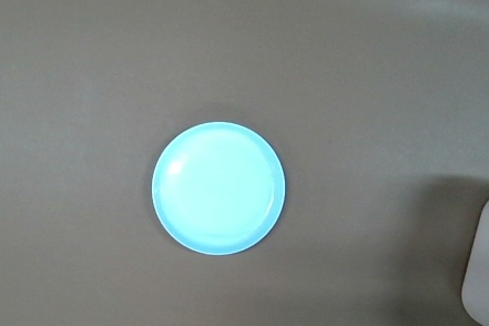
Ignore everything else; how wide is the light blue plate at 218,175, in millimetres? about 185 mm
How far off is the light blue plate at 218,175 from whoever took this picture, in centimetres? about 61.2 cm
